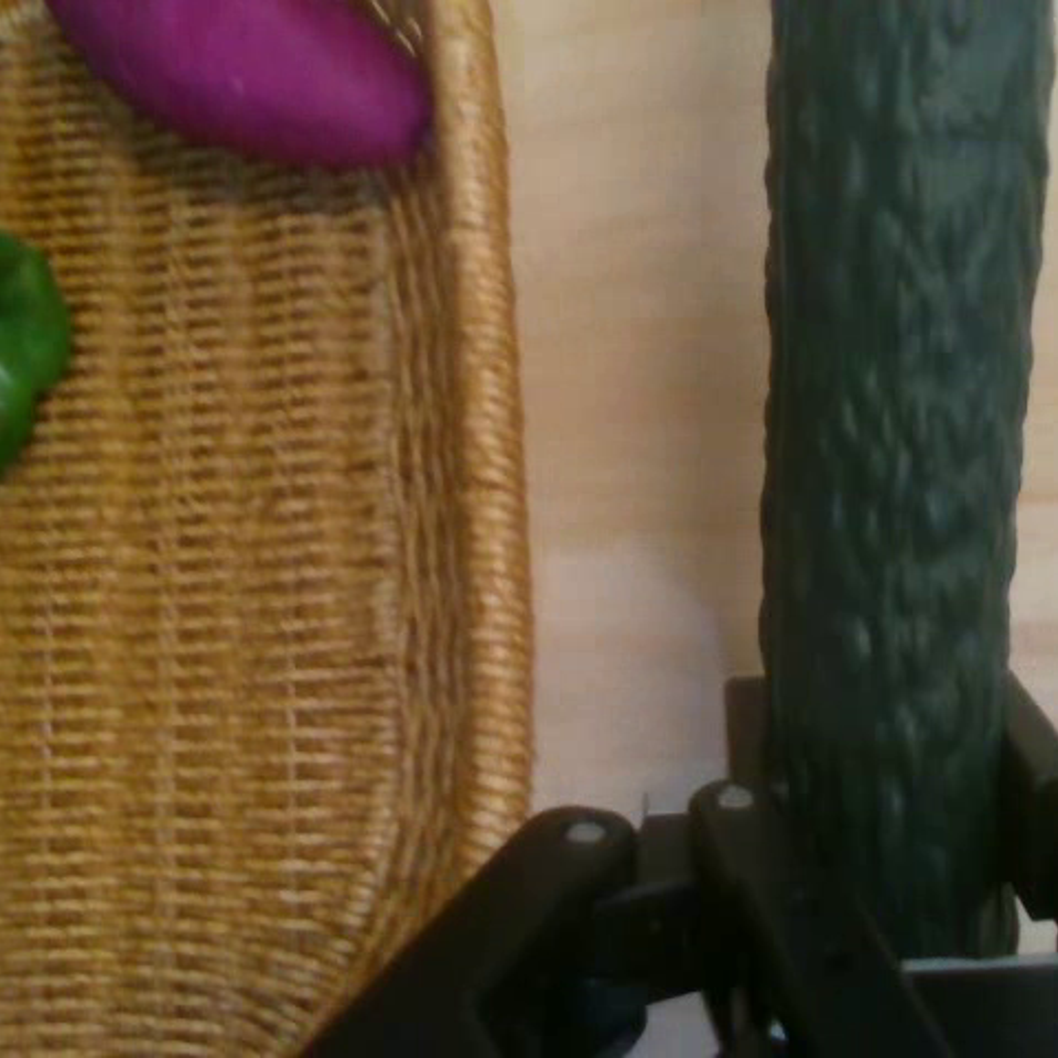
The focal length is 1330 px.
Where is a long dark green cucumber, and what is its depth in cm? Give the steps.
Pixel: (907, 104)
Edges: (767, 473), (1019, 479)
Size in the image = sqrt((1019 - 767)^2 + (479 - 473)^2) = 252 px
Actual size: about 2.8 cm
Distance = focal length * actual size / size in the image = 1330 * 2.8 / 252 = 14.8 cm
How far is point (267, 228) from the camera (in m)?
0.307
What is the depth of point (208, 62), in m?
0.274
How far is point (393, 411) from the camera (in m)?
0.292
